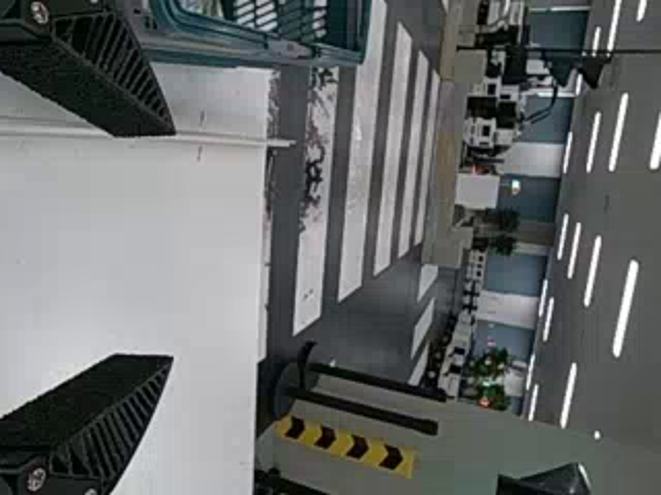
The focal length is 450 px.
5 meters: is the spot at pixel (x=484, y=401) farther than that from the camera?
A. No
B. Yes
B
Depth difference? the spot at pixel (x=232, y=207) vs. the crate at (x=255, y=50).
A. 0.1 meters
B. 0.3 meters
B
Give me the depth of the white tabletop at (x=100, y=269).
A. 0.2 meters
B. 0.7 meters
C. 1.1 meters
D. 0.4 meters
D
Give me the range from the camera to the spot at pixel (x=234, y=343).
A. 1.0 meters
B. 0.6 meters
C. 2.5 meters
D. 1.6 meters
B
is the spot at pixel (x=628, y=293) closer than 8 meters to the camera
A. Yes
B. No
A
